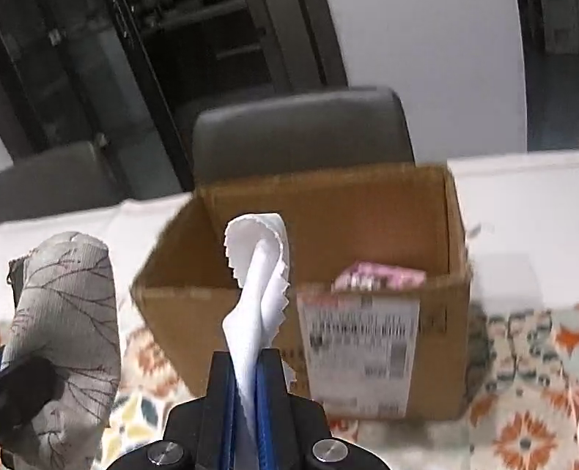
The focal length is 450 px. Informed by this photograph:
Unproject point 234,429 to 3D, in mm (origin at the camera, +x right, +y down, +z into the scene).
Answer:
(-10, 39, 85)

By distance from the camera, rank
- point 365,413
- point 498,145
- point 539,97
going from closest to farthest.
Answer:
point 365,413, point 498,145, point 539,97

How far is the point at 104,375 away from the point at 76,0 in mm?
1750

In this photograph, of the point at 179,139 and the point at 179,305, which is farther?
the point at 179,139

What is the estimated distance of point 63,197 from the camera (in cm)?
84.5

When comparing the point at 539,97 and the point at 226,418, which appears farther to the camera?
the point at 539,97

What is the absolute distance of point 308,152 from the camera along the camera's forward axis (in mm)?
698

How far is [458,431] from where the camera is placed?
0.31 m

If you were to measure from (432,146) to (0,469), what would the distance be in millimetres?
1461

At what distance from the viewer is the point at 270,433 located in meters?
0.08

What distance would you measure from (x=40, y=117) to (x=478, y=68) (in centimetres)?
179.7

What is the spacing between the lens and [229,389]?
0.295 feet

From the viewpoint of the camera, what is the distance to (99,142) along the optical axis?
1792 mm

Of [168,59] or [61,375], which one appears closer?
[61,375]

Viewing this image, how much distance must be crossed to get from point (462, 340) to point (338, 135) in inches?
18.50

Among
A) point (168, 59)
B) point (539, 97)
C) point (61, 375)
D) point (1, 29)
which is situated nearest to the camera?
point (61, 375)

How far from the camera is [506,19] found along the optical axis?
1.14 metres

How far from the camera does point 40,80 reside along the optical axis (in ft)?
5.46

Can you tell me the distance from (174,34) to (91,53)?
1883 mm

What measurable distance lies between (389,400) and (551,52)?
11.486ft

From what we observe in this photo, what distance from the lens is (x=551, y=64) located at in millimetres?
2680

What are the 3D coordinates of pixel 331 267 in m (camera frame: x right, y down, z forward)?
(0.040, 0.031, 0.430)

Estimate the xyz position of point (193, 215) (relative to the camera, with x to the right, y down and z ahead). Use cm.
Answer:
(-8.7, -1.8, 40.3)
